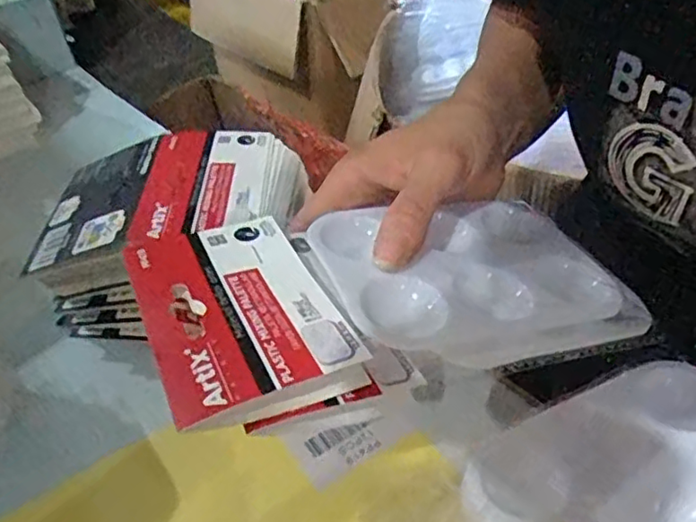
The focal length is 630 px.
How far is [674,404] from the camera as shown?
0.269 m

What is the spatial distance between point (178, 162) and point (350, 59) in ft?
3.527

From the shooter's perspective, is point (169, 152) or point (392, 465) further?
point (169, 152)

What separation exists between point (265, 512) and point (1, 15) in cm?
55.5

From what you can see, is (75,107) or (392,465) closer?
(392,465)

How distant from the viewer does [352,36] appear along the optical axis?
1.375 metres

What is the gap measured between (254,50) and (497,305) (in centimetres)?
171.8

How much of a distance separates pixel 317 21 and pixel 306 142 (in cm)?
71.9

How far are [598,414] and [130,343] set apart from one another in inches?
9.76

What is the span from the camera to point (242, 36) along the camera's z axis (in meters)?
1.792

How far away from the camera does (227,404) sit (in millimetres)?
189

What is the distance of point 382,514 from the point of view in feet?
0.935

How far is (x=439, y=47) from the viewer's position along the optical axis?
0.923 metres

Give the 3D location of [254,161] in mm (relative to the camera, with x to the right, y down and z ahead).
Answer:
(-54, -57, 362)

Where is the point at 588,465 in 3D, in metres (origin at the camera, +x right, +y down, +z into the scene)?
(0.095, 0.081, 0.248)

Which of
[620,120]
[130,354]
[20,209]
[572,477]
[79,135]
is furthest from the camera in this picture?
[79,135]

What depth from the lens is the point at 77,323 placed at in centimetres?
35.7

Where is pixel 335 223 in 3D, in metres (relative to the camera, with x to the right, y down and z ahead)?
(-0.005, -0.016, 0.272)

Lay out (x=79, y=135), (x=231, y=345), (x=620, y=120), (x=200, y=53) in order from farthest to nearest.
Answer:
(x=200, y=53), (x=79, y=135), (x=620, y=120), (x=231, y=345)

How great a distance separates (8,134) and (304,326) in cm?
45.1

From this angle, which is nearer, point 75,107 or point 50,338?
point 50,338

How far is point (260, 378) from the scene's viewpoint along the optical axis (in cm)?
19.6

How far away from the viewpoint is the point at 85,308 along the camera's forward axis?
1.127 feet
